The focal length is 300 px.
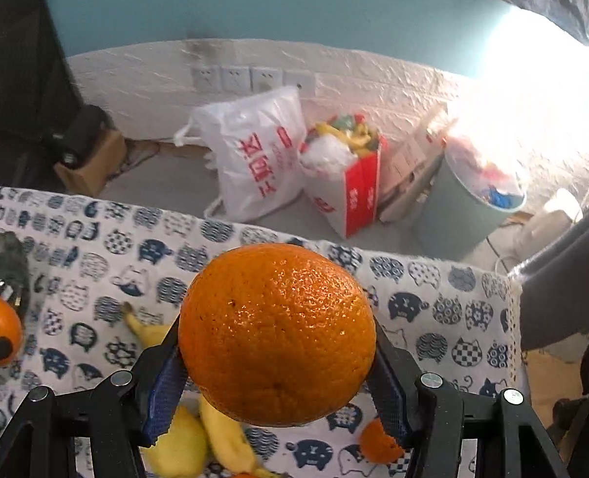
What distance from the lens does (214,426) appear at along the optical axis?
23.1cm

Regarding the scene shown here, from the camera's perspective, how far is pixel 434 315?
31.0 centimetres

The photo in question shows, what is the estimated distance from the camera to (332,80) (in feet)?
2.234

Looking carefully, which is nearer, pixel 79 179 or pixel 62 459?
pixel 62 459

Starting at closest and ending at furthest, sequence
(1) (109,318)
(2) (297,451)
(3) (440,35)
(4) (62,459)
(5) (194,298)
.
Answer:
(4) (62,459), (5) (194,298), (2) (297,451), (1) (109,318), (3) (440,35)

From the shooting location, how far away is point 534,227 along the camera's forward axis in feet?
2.326

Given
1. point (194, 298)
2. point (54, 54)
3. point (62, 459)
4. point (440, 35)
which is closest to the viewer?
point (62, 459)

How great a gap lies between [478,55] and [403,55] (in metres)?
0.192

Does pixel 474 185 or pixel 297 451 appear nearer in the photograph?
pixel 297 451

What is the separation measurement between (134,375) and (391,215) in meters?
0.812

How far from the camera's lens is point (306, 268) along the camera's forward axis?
0.091 meters

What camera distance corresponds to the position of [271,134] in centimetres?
70.6

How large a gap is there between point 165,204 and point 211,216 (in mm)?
170

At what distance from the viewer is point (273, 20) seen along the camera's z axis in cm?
56.9

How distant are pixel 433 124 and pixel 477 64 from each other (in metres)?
0.204

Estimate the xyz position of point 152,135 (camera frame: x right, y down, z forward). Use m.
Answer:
(-0.496, -0.373, 0.937)

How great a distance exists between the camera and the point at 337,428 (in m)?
0.262

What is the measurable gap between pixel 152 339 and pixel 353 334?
262 millimetres

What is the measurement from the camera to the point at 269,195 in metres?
0.797

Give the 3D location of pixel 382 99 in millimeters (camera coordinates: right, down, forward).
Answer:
(230, -356, 692)

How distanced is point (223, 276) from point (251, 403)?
0.039m

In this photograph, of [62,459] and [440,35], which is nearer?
[62,459]

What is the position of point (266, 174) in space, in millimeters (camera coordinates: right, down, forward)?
(-71, -164, 751)
